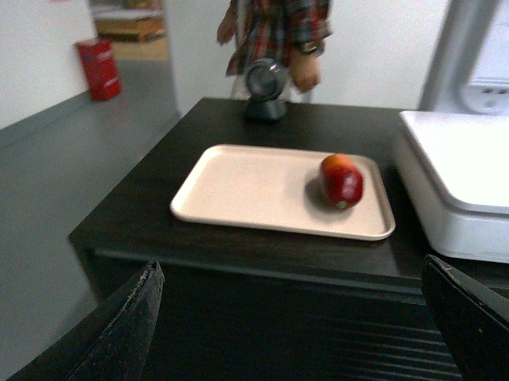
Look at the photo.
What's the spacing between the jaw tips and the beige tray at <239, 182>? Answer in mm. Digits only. 420
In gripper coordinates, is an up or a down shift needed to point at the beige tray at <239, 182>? down
